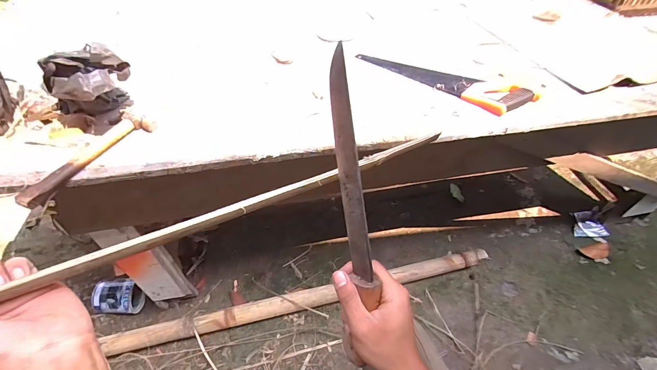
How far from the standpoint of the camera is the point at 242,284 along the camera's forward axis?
1190 mm

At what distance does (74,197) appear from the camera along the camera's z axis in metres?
0.684

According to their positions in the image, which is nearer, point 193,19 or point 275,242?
point 193,19

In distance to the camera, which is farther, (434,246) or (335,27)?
(434,246)

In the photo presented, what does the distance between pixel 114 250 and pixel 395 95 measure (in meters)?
0.635

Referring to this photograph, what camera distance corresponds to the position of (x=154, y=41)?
37.71 inches

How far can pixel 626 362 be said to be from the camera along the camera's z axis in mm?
1037

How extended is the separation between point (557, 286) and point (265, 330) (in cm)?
103.5

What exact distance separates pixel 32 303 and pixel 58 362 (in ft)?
0.214

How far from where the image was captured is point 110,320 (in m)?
1.114

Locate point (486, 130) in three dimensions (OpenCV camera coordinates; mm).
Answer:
(318, -110, 652)

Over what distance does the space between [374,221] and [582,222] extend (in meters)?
0.884

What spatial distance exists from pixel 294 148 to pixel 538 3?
108.1 centimetres

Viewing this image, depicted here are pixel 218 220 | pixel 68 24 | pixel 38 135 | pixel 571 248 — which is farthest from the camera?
pixel 571 248

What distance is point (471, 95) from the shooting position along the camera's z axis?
70.5 centimetres

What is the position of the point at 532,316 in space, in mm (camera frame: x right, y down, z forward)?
(705, 453, 1120)

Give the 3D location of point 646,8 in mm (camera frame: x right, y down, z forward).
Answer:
(1031, -572, 1050)

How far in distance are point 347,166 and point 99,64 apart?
20.02 inches

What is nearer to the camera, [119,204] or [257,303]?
[119,204]

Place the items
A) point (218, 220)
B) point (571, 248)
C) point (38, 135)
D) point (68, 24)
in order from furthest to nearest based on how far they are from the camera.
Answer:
point (571, 248)
point (68, 24)
point (38, 135)
point (218, 220)

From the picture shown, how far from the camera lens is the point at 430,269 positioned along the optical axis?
116.6 cm

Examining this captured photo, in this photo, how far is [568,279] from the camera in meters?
1.178

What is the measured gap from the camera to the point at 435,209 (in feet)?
4.484
